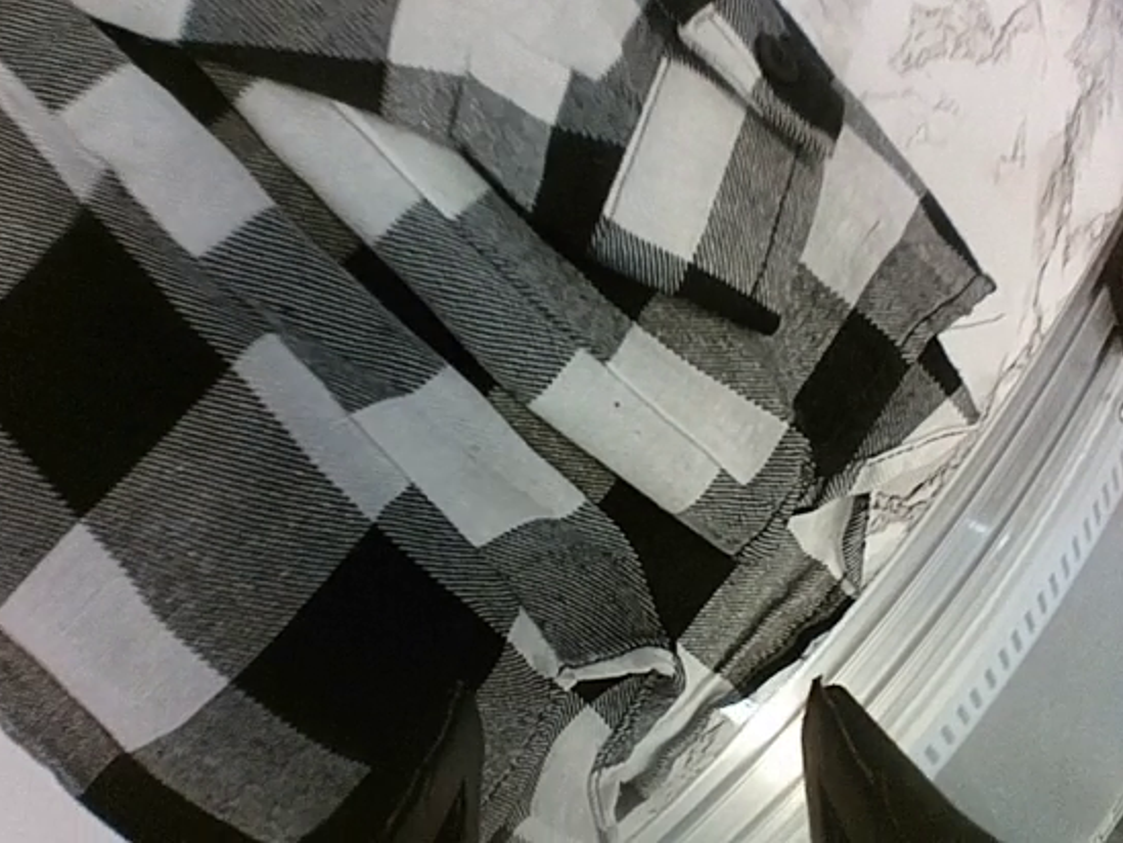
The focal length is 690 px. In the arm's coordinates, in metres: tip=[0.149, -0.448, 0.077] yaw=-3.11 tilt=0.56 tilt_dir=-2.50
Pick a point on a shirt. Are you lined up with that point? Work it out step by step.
Shirt: pixel (453, 269)
Spot straight below the gripper: (537, 603)
Offset right in the image ≈ -0.014 m
Offset up in the image ≈ 0.067 m
Image right, in the arm's axes = (cos(yaw), sin(yaw)) = (cos(-3.11), sin(-3.11)) = (-1.000, -0.032)
Image up, in the arm's axes = (-sin(yaw), cos(yaw)) = (0.032, -1.000)
Move = offset right × image right + offset up × image up = -0.014 × (-1.000, -0.032) + 0.067 × (0.032, -1.000) = (0.016, -0.067) m
New position = tip + move = (0.149, -0.448) + (0.016, -0.067) = (0.165, -0.515) m
Distance to move = √(0.016² + (-0.067)²) = 0.069 m
Lined up (within 0.02 m)? 0.069 ≥ 0.02, so no
